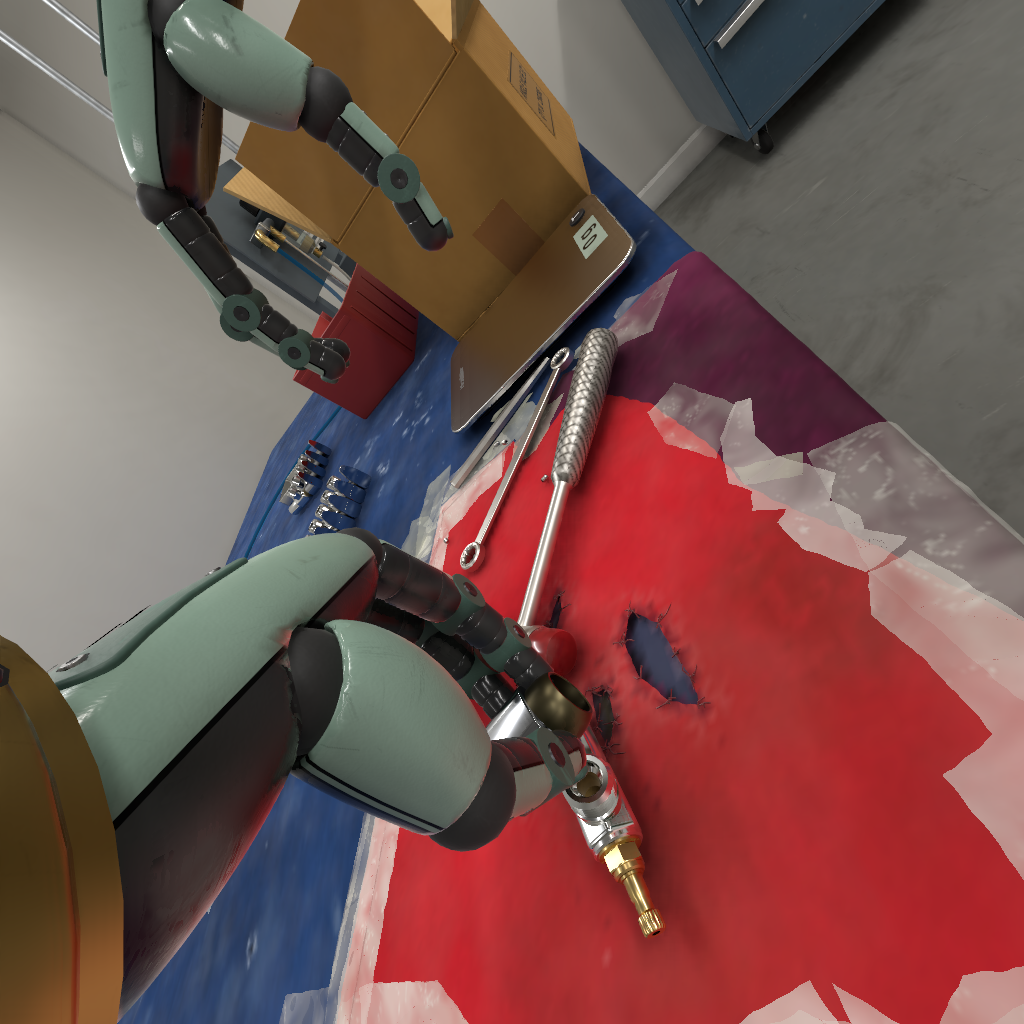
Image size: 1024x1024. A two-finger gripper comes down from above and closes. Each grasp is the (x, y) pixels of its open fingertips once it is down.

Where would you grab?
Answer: [[496, 476], [534, 475]]

